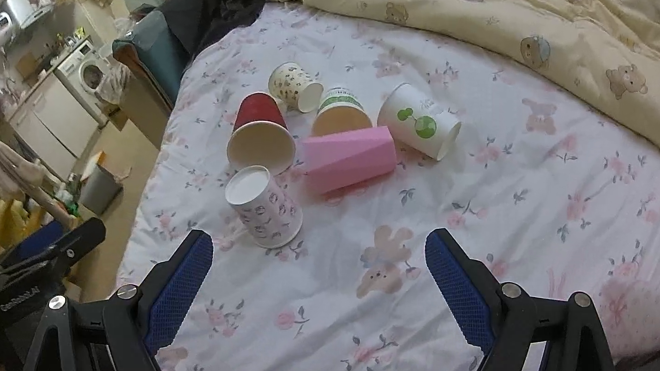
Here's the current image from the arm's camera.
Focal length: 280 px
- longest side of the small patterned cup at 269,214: 9.5cm
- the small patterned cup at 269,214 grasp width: 5.4cm
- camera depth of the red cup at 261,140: 35.2cm
